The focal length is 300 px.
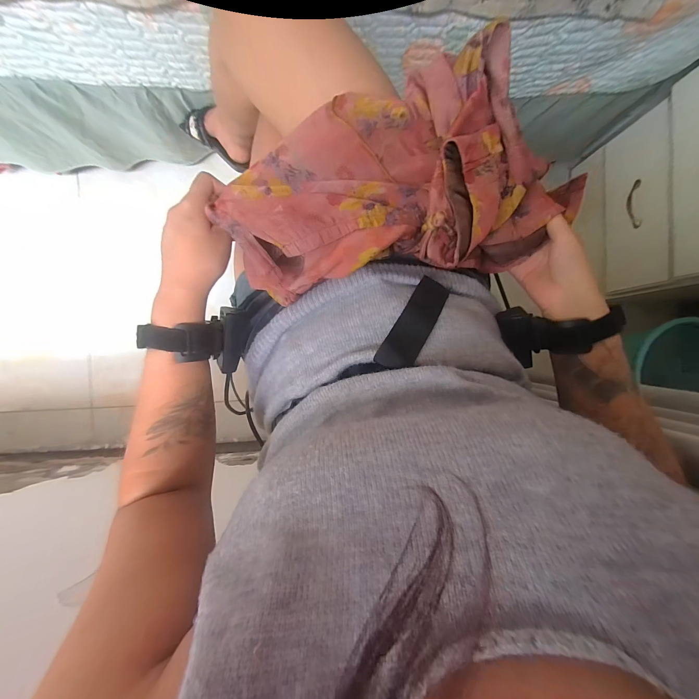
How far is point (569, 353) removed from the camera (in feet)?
1.032

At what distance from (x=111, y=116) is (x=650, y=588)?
1.104 meters

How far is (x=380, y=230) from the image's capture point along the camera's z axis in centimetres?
26.8

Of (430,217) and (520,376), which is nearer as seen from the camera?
(430,217)

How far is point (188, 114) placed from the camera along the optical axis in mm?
707

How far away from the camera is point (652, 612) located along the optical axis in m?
0.111

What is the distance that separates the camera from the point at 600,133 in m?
0.873

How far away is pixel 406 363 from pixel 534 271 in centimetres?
22.3

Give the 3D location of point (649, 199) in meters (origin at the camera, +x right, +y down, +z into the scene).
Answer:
(0.714, -0.356, 0.704)

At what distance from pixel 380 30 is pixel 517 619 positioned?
0.779 m

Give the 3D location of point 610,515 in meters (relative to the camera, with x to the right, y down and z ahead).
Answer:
(0.119, 0.076, 0.136)

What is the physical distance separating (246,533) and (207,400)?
0.175 metres

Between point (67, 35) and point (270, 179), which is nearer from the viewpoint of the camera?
point (270, 179)

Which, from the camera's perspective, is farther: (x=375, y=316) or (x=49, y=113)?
(x=49, y=113)

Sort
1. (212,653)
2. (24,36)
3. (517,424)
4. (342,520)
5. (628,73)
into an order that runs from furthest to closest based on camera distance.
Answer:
(628,73), (24,36), (517,424), (342,520), (212,653)

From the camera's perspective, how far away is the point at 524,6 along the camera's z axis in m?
0.477

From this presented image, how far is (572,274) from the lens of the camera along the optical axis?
0.990 feet

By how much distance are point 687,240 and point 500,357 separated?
2.261 ft

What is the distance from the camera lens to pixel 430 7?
48.4 cm

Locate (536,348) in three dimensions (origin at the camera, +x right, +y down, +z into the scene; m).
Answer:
(0.217, -0.001, 0.344)

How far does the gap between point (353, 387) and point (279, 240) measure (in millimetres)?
152

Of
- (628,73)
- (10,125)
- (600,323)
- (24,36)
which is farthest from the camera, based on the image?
(10,125)

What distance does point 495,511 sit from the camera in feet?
0.462
